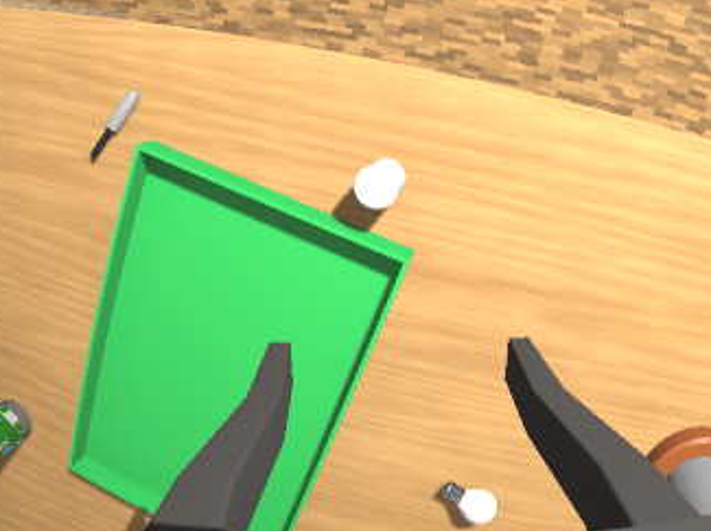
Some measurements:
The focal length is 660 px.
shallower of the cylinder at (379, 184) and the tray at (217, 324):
The cylinder.
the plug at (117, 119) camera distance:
46.0 cm.
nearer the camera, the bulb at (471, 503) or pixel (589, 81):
The bulb at (471, 503).
